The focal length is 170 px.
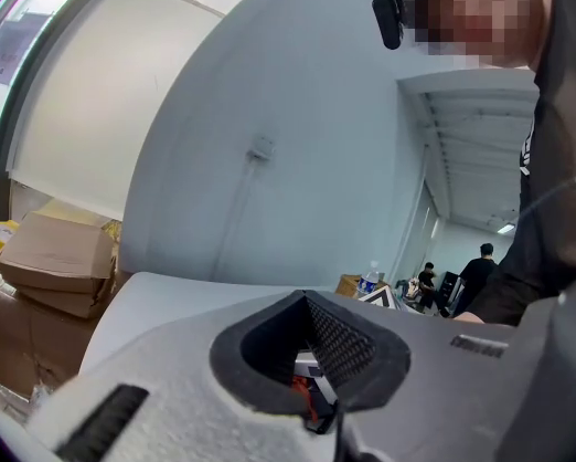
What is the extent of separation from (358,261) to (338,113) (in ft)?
3.22

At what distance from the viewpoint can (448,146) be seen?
1.42 metres

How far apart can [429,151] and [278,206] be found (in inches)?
82.61

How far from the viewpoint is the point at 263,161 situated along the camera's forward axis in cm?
58.5

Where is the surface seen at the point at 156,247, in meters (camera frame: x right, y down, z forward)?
(-0.419, 0.060, 0.466)

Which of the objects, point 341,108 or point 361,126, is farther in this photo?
point 361,126

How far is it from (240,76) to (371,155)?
0.85 meters

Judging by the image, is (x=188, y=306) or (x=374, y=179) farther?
(x=374, y=179)

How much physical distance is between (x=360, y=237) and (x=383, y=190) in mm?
398

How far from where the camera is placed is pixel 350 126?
29.08 inches

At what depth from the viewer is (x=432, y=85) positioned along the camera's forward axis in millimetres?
691

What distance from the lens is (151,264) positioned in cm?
47.1

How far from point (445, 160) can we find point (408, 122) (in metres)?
1.40

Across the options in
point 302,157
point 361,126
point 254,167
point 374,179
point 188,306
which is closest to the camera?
point 188,306

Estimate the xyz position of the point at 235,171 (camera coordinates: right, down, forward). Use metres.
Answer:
(-0.185, -0.202, 0.547)

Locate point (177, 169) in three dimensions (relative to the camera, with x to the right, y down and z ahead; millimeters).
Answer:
(-341, -177, 441)

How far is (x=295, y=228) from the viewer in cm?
75.9

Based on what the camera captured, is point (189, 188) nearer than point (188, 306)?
No

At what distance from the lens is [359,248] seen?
3.654 ft

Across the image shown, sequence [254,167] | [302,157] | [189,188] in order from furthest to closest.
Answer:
1. [302,157]
2. [254,167]
3. [189,188]

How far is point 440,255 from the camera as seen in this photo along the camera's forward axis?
3.09 metres

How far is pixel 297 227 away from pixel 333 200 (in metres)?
0.25

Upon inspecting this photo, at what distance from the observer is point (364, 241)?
3.704 feet
